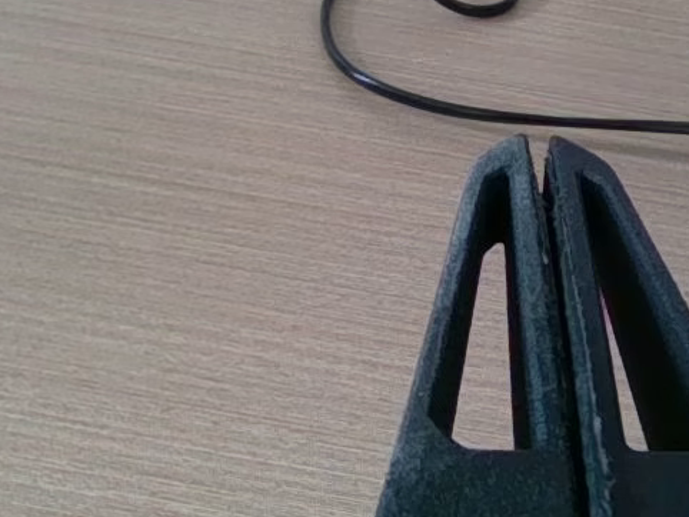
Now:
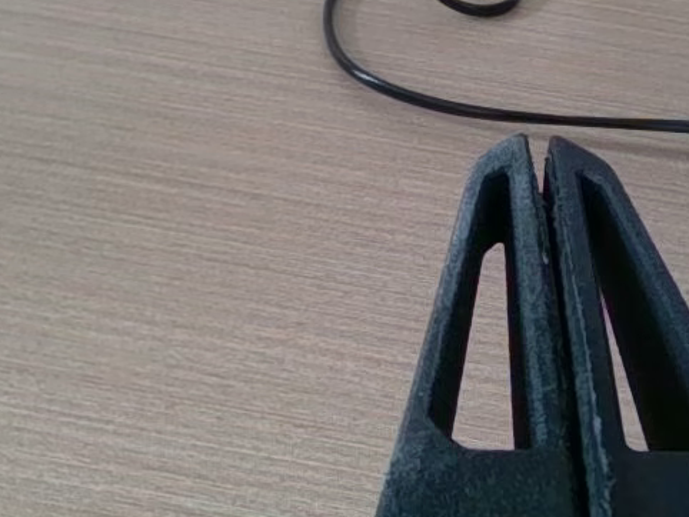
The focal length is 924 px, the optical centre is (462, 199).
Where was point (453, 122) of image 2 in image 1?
[450, 123]
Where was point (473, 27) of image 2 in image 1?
[471, 28]
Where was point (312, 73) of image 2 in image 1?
[309, 74]
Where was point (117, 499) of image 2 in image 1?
[112, 504]
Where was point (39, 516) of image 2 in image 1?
out of view
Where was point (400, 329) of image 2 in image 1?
[397, 332]
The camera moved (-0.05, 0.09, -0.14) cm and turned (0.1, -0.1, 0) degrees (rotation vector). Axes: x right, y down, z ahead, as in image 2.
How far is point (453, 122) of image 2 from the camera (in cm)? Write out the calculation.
Same point in image 1: (450, 123)
Lens distortion: small
Without the rotation = (450, 123) rotated by (-0.1, 0.1, 0) degrees = (452, 125)
Shift in y = 125 - 122 = 3 px, too small to triangulate
Depth by eye ≈ 31.7 cm
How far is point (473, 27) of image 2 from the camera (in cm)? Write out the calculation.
Same point in image 1: (471, 28)
Lens distortion: small
Without the rotation = (471, 28) rotated by (-0.1, 0.1, 0) degrees = (473, 30)
Shift in y = 30 - 27 = 3 px, too small to triangulate
Depth by eye ≈ 36.4 cm
